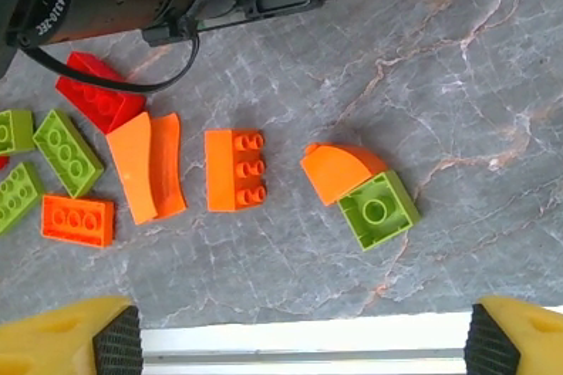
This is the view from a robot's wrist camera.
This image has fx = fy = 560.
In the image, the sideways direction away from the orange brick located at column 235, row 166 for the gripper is right.
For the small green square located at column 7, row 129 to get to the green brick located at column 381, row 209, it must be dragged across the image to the right.
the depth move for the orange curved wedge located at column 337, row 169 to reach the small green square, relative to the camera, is farther
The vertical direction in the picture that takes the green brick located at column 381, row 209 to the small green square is up.
